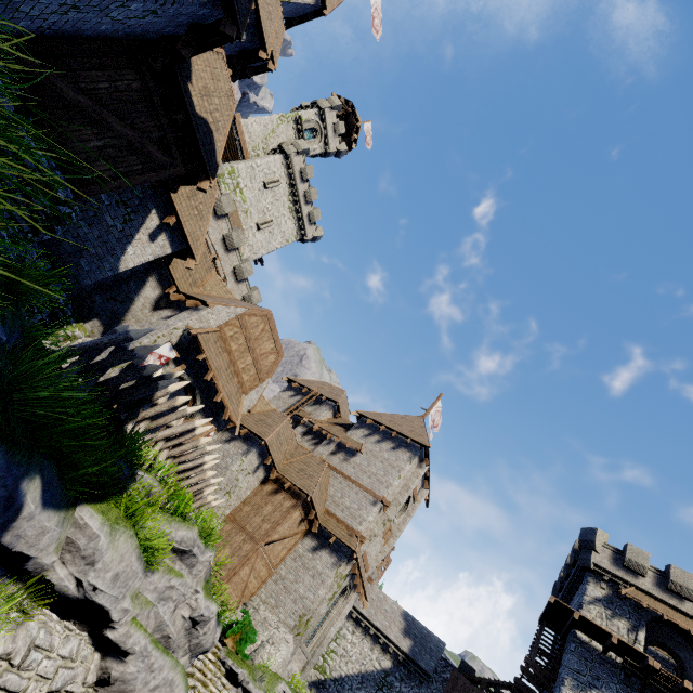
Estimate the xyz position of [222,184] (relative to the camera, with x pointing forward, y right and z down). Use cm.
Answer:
(3509, -1256, -1640)

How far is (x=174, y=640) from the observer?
911cm

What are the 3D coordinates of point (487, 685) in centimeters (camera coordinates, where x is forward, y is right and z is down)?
(2827, 1153, 2769)

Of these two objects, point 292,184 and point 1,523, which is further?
point 292,184

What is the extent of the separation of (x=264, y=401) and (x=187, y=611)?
16.6 m

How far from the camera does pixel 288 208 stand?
4222cm

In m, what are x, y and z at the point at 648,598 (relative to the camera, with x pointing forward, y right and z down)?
(23.83, 20.74, 17.31)

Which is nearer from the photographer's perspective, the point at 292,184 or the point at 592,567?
the point at 592,567

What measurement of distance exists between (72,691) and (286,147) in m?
44.1

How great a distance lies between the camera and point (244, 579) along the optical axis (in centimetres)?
1850

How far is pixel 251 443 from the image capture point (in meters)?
21.0

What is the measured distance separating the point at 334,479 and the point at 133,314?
55.5 ft

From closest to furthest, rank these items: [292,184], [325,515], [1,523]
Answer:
[1,523] → [325,515] → [292,184]

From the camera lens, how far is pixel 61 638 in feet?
20.3

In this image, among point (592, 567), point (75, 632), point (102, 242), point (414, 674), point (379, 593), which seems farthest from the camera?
point (379, 593)

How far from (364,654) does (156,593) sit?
3061cm

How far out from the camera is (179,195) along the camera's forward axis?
43.5 feet

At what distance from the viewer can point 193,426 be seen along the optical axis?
10055mm

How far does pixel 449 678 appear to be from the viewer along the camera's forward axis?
27.7m

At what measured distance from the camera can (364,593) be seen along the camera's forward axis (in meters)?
23.6

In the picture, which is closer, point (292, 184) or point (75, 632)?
point (75, 632)

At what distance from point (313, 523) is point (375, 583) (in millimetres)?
43218

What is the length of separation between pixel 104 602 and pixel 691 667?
34.2 meters
